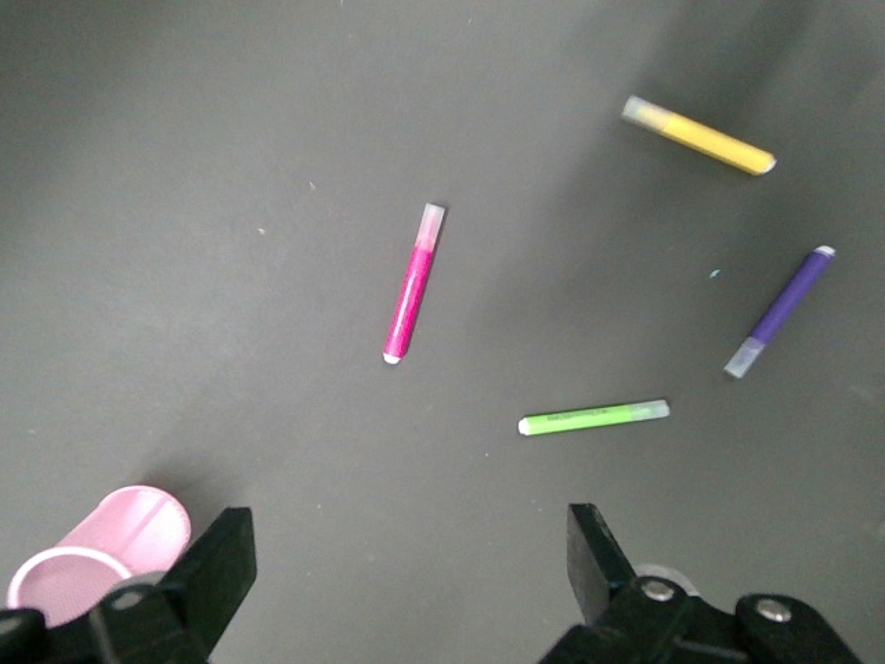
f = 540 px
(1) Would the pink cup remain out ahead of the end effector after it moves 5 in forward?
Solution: Yes
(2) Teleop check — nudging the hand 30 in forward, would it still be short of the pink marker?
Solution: No
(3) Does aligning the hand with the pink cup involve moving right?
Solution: No
